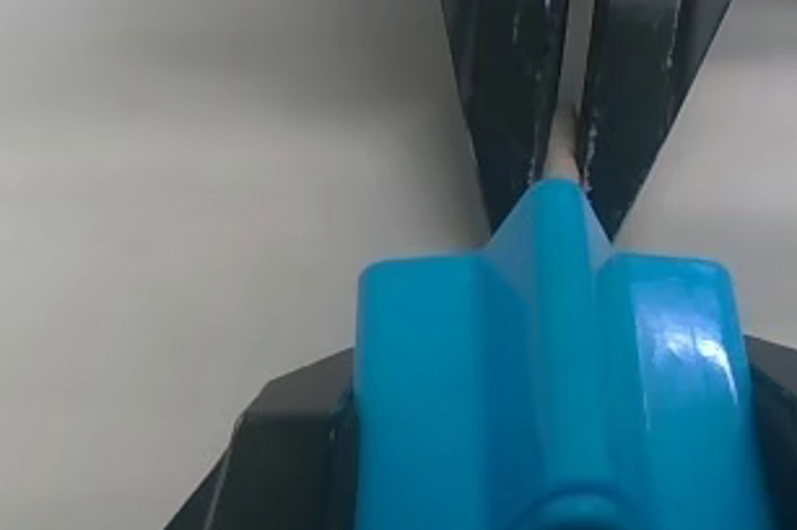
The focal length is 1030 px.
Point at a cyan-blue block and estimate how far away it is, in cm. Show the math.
Pixel: (556, 419)
Opposite edges: (359, 423), (751, 423)
Apparent size = 751 − 359 = 392 px
Real size ≈ 2.9 cm
Distance = focal length × real size / apparent size = 1030 × 2.9 / 392 = 7.6 cm
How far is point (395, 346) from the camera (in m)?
0.080
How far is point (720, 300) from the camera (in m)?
0.082
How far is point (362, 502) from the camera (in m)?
0.072
